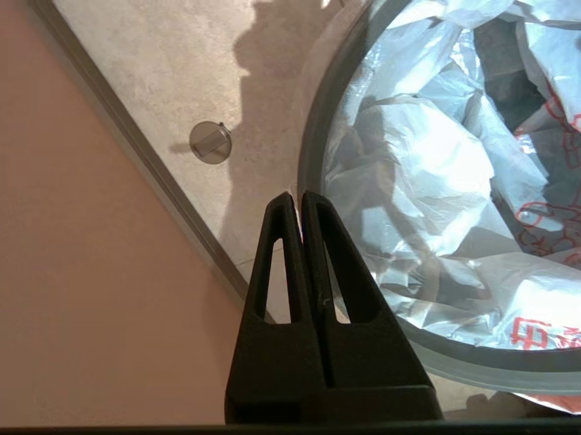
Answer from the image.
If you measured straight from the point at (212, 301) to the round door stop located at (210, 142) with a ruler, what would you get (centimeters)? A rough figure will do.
Straight line: 22 cm.
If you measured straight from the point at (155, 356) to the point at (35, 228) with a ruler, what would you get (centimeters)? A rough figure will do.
Straight line: 18 cm.
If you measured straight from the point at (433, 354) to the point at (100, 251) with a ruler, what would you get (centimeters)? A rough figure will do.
Straight line: 34 cm.
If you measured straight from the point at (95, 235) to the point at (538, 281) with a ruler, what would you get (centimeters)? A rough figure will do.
Straight line: 40 cm.
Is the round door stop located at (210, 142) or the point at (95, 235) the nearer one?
That's the point at (95, 235).
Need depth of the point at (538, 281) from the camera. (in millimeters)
Approximately 244 mm.
